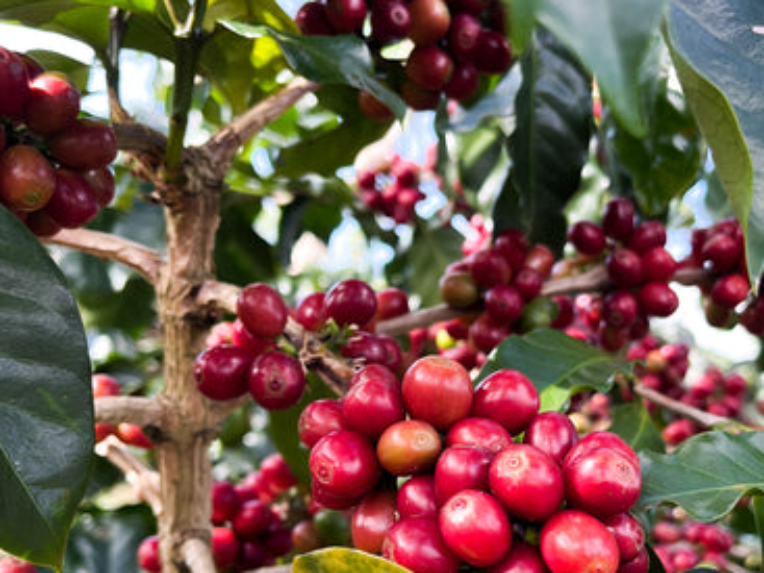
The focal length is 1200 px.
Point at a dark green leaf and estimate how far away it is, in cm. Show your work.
Pixel: (550, 136)
Edge pixels: (546, 244), (554, 38)
Size in pixels = sqrt((554 - 546)**2 + (244 - 38)**2) = 206 px
True size ~ 6.2 cm
Depth = focal length * true size / size in pixels = 1200 * 6.2 / 206 = 36.1 cm
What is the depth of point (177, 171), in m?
0.286
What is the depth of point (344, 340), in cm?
26.7
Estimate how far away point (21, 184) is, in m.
0.243
